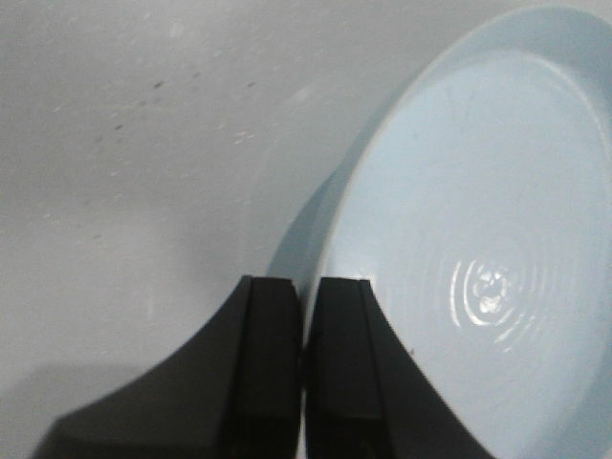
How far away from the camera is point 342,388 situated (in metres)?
0.08

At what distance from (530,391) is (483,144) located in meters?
0.10

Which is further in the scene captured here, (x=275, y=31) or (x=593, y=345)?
(x=593, y=345)

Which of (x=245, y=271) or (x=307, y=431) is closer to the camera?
(x=307, y=431)

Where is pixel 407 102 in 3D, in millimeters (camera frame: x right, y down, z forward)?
(31, -32, 142)

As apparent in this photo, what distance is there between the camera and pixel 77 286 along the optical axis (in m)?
0.16

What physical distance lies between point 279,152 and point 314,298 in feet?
0.25

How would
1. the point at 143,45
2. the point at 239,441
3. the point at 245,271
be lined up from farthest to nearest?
the point at 245,271
the point at 143,45
the point at 239,441

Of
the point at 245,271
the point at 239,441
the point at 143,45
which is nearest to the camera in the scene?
the point at 239,441

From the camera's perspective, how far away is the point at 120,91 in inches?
6.04

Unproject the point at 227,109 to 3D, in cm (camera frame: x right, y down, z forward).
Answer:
(-2.8, -3.5, 16.5)

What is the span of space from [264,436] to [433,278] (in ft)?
0.32

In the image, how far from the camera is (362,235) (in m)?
0.14

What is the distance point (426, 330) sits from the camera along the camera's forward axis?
0.515ft

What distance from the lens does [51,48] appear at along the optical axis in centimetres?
14.5

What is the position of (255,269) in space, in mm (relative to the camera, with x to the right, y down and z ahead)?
(-19, 23, 178)

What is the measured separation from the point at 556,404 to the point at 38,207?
203 millimetres

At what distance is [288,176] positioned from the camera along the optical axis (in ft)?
0.58

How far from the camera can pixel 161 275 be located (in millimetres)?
167

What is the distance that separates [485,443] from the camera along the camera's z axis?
0.17 metres

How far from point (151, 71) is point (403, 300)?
11.1 cm

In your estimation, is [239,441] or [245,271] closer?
[239,441]

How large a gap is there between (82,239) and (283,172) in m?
0.07
